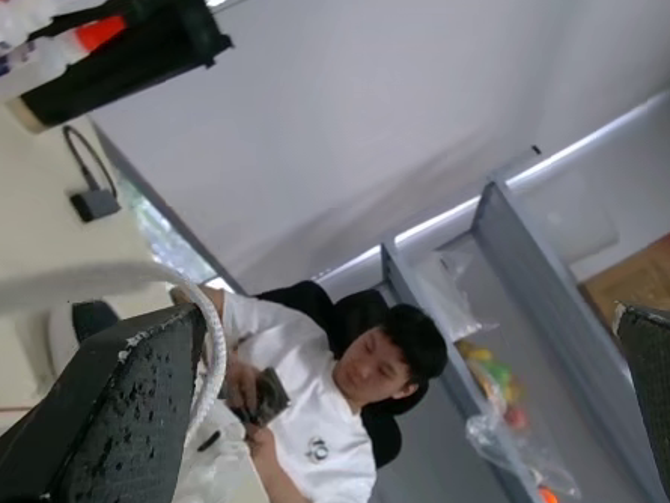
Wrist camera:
Of the surface at [115, 422] and the surface at [265, 350], the lower depth value goes to the surface at [115, 422].
distance from the surface at [651, 356] to the surface at [115, 422] is roughly 79 mm
From where the picture was taken, the surface at [98, 407] is about 65 mm away.
The camera is separated from the surface at [294, 499] by 1076 mm.
